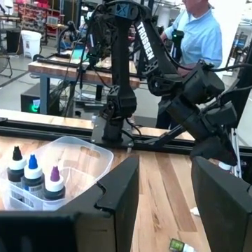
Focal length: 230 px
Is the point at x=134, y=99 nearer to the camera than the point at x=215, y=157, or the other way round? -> the point at x=215, y=157
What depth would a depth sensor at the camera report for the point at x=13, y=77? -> around 407.7 cm
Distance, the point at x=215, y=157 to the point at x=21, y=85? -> around 389.2 cm
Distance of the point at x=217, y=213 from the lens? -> around 7.3 cm
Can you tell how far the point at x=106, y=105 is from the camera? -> around 67.4 cm
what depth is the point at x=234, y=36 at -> around 368.2 cm
